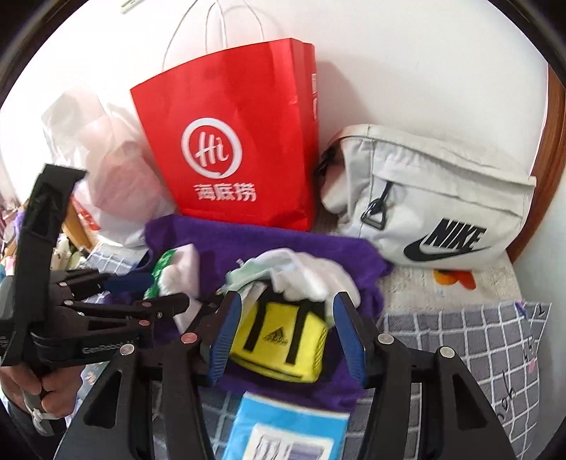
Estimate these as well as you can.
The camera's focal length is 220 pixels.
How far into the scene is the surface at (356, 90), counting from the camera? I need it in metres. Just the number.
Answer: 0.254
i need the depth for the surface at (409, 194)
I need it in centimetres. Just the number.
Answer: 22.0
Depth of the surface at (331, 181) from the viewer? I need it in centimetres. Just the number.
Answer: 28.7
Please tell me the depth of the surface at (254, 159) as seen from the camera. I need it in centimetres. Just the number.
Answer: 24.0
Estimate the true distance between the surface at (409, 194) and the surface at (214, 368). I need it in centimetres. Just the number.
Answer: 24.8
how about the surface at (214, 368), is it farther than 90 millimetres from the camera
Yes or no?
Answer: No.
